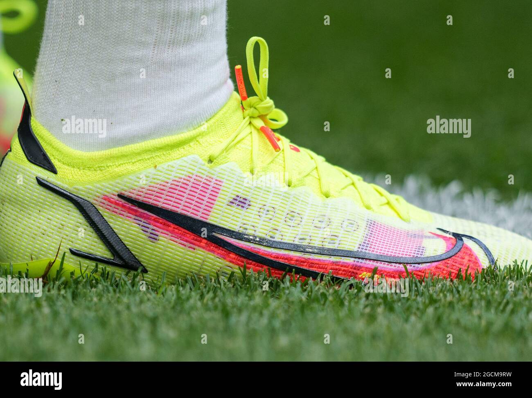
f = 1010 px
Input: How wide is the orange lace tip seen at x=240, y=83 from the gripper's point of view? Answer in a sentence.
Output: That'd be about 0.004 m.
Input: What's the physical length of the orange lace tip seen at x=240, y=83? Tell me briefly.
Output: 0.019 m end to end.
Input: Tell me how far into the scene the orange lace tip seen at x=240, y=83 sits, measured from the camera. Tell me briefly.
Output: Somewhere near 0.516 m.
